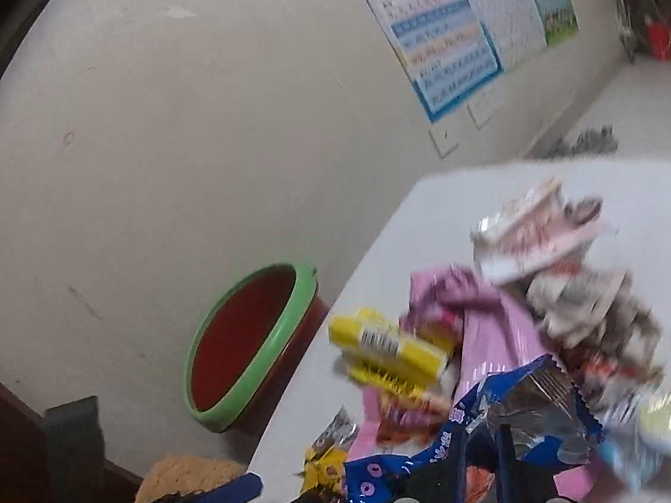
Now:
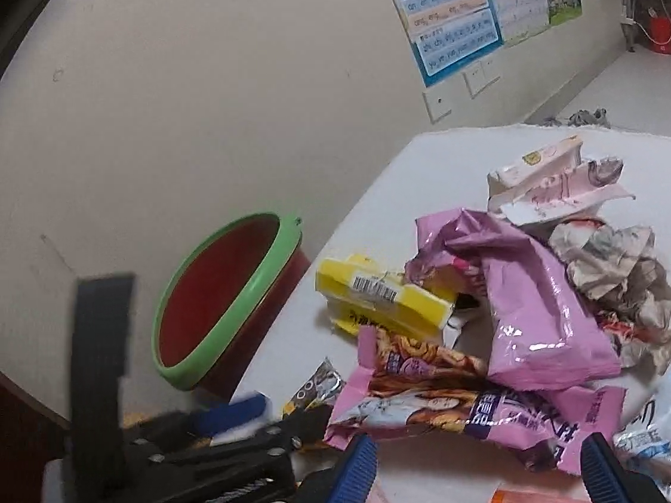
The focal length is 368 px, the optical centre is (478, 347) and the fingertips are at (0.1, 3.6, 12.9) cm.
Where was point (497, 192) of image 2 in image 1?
[479, 246]
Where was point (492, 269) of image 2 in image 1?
[470, 326]
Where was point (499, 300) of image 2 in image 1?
[471, 358]
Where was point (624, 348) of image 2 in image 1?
[606, 388]
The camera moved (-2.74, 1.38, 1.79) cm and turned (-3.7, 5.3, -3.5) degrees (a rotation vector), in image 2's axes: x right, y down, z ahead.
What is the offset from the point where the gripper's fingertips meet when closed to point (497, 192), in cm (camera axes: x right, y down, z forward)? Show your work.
In image 1: (479, 246)
Lens distortion: small
With the camera's turn undone = (479, 246) rotated by (3.7, -5.3, 3.5) degrees = (452, 219)
Disparity in x = 452 - 497 = -45 px
Pixels from centre = 452 - 478 = -26 px
Depth = (focal length * move right - pixels from centre * move ahead) / disparity = (368 * (-2.74) - (-26) * 1.79) / (-45) = (-1008.32 - (-46.54)) / (-45) = -961.78 / (-45) = 21.4 cm
Right of the camera: about 1.2 cm
Down from the camera: about -9.6 cm
From the fingertips = (right, down, depth) - fingertips = (1.2, -9.6, 21.4) - (0.1, 3.6, 12.9) = (1.1, -13.2, 8.5) cm
Between the fingers? no
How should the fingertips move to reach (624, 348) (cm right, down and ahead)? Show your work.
In image 1: (606, 388)
Lens distortion: small
With the camera's turn undone = (606, 388) rotated by (3.7, -5.3, 3.5) degrees = (566, 370)
Disparity in x = 566 - 624 = -58 px
Pixels from centre = 566 - 478 = 88 px
Depth = (focal length * move right - pixels from centre * move ahead) / disparity = (368 * (-2.74) - 88 * 1.79) / (-58) = (-1008.32 - 157.52) / (-58) = -1165.84 / (-58) = 20.1 cm
Right of the camera: about 8.5 cm
Down from the camera: about 0.1 cm
From the fingertips = (right, down, depth) - fingertips = (8.5, 0.1, 20.1) - (0.1, 3.6, 12.9) = (8.4, -3.5, 7.2) cm
Between the fingers? no
